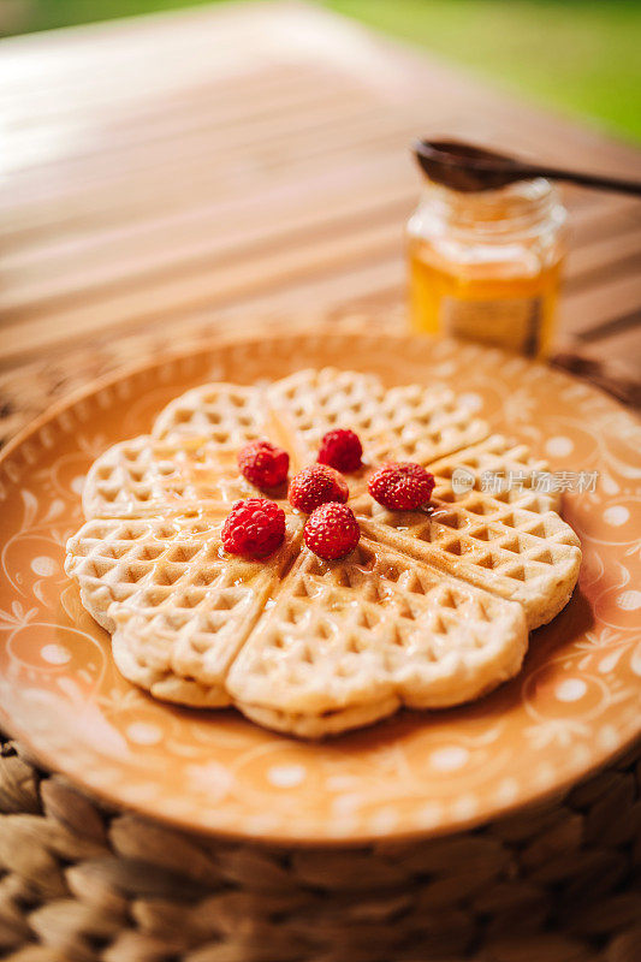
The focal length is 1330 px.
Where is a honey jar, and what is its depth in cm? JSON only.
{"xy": [487, 263], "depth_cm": 59.7}
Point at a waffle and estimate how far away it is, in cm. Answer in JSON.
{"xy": [301, 603], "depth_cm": 46.9}
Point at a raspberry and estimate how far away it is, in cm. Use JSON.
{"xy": [402, 486], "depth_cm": 49.5}
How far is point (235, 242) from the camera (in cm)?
73.3
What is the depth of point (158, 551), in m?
0.494
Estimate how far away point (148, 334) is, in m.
0.650
